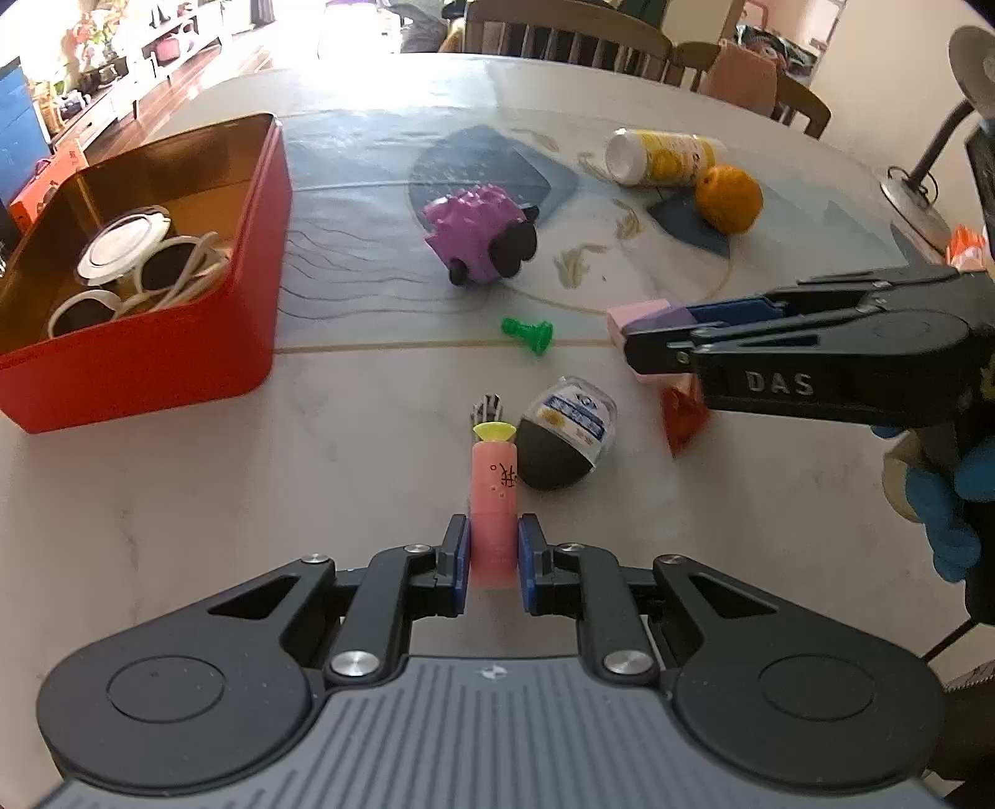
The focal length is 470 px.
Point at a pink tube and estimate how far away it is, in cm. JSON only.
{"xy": [495, 459], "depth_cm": 15.6}
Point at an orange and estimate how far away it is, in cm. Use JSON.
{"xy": [731, 198], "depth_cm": 27.5}
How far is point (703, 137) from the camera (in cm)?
30.4
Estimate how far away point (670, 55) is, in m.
0.71
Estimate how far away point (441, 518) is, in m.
0.18
